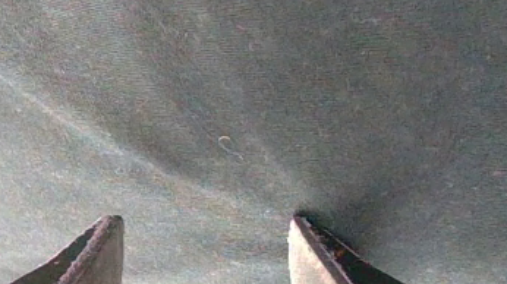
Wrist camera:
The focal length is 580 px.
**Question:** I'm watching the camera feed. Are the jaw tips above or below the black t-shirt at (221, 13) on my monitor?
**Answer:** below

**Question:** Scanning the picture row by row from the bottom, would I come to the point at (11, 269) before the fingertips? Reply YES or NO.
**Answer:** YES

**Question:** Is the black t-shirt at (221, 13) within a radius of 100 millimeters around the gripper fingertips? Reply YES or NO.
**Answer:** YES

